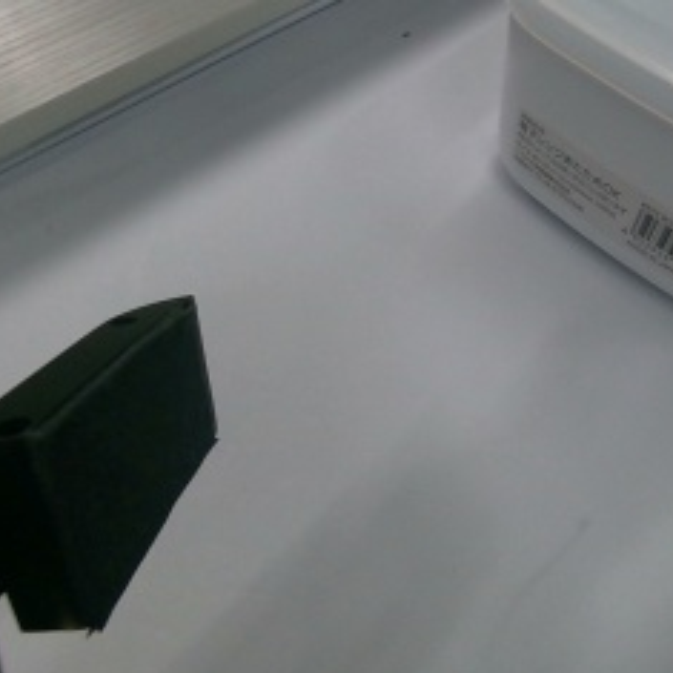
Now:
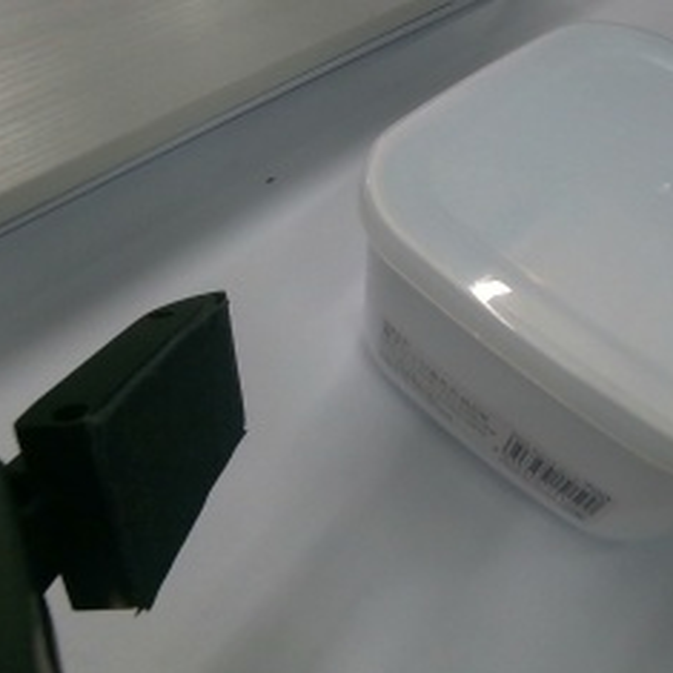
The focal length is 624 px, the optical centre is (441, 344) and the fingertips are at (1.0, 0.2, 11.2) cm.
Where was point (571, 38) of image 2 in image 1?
out of view
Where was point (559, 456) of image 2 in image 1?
out of view
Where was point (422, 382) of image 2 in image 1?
[555, 173]
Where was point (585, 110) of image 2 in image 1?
out of view
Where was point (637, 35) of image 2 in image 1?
out of view
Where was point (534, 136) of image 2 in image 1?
out of view
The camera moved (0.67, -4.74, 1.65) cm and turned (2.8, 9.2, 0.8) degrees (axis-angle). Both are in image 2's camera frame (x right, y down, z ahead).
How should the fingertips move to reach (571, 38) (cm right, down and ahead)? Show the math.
Match in image 1: out of view, so can't triangulate
Depth ≈ 17.1 cm
Right of the camera = (x - centre x) · depth / focal length = (571 - 441) · 17.1 / 624 = 3.6 cm
Down from the camera = (y - centre y) · depth / focal length = (38 - 344) · 17.1 / 624 = -8.4 cm
From the fingertips = (right, down, depth) - fingertips = (3.6, -8.4, 17.1) - (1.0, 0.2, 11.2) = (2.6, -8.6, 5.9) cm
Would closing now pinch that exact spot? no
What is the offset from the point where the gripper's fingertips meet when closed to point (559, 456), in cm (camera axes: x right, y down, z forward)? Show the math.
Match in image 1: out of view, so can't triangulate
Depth ≈ 13.5 cm
Right of the camera = (x - centre x) · depth / focal length = (559 - 441) · 13.5 / 624 = 2.6 cm
Down from the camera = (y - centre y) · depth / focal length = (456 - 344) · 13.5 / 624 = 2.4 cm
From the fingertips = (right, down, depth) - fingertips = (2.6, 2.4, 13.5) - (1.0, 0.2, 11.2) = (1.6, 2.2, 2.3) cm
Would closing now pinch that exact spot? no
